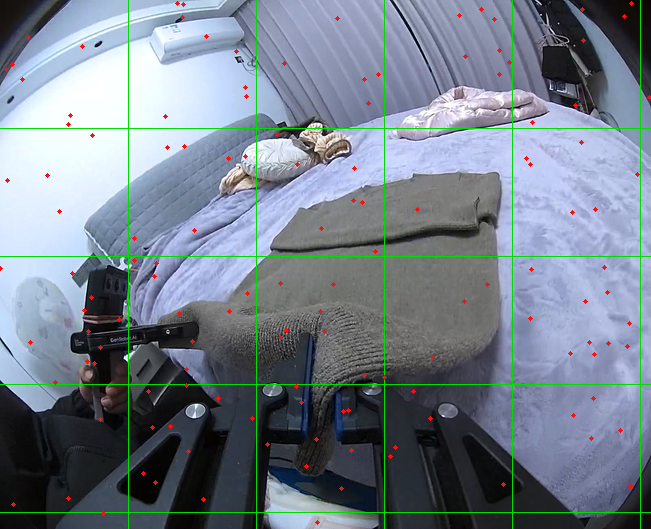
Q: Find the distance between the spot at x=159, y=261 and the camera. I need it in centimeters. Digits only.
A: 88.2
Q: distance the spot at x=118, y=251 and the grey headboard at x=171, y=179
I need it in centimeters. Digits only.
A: 53.1
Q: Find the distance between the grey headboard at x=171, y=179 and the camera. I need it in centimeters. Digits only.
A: 122.1
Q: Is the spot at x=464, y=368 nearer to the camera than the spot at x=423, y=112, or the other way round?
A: spot at x=464, y=368
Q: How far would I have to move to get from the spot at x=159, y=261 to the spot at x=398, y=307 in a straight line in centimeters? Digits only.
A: 98.0
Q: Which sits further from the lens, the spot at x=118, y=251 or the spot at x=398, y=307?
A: spot at x=118, y=251
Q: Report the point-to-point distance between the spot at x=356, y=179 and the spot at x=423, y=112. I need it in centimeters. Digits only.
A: 67.4
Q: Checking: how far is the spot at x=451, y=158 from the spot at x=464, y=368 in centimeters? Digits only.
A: 50.0
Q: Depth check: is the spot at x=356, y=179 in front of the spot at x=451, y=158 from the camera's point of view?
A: No.
